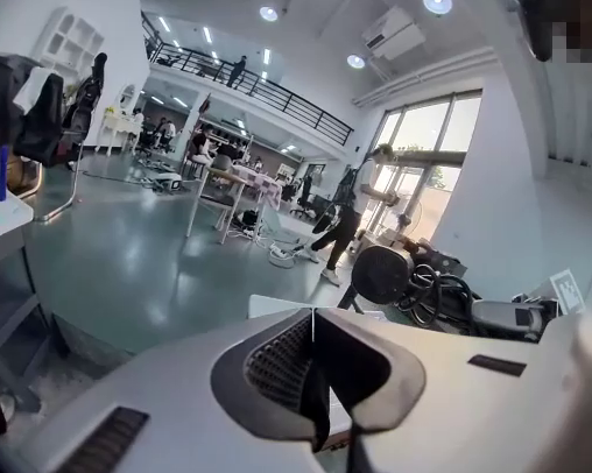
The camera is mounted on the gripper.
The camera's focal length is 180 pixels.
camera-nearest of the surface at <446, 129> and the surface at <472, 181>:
The surface at <472, 181>.
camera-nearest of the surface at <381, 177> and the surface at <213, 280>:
The surface at <213, 280>.
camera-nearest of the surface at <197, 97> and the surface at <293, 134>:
The surface at <197, 97>.
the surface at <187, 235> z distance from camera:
1.57 m.
